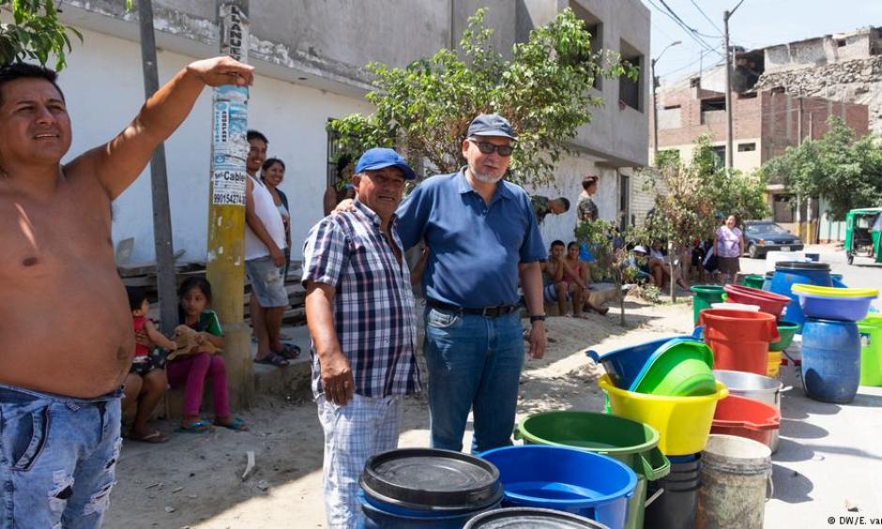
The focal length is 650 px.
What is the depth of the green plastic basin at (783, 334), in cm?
593.4
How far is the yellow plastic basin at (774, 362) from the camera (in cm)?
563.3
